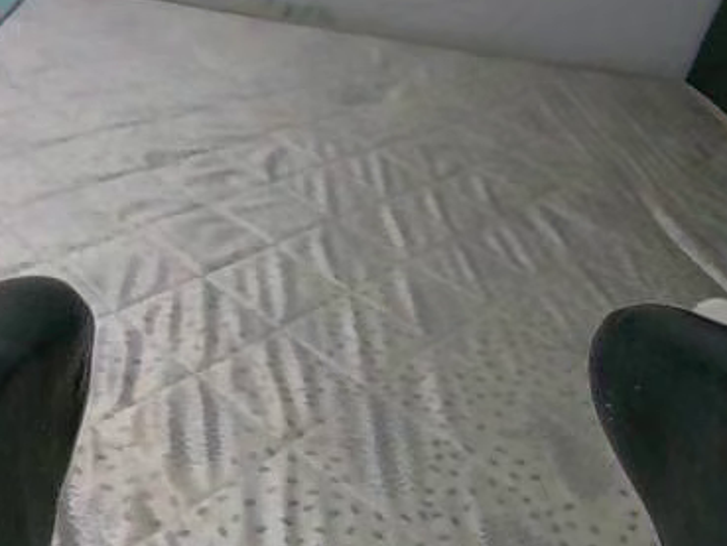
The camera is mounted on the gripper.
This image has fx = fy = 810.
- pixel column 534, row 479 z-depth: 62.1 cm
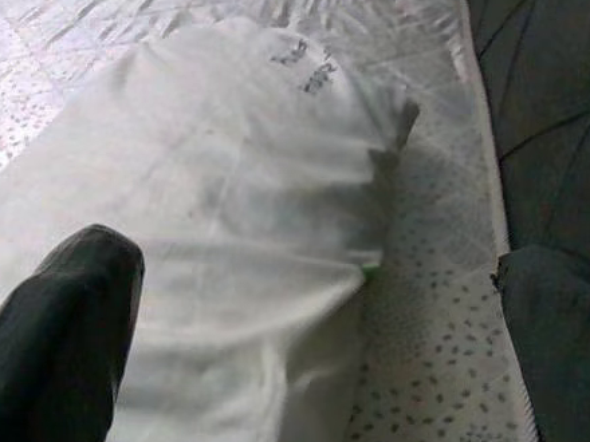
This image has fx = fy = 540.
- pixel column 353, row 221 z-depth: 42.5 cm
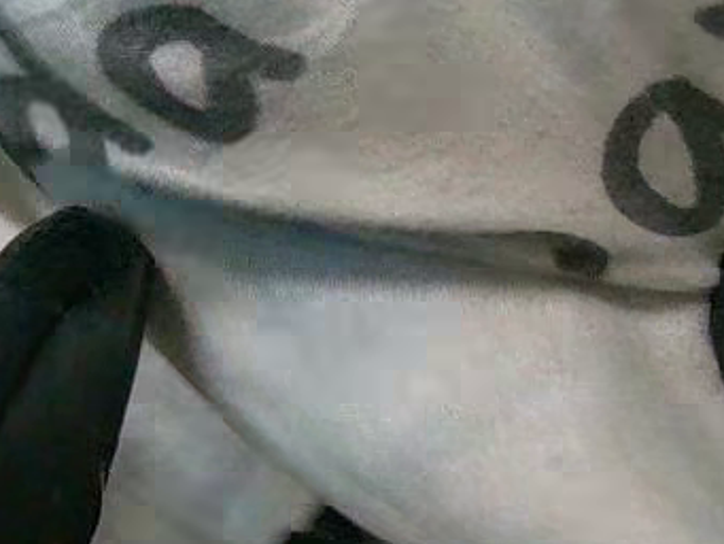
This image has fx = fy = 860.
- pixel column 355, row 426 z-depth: 10.5 cm
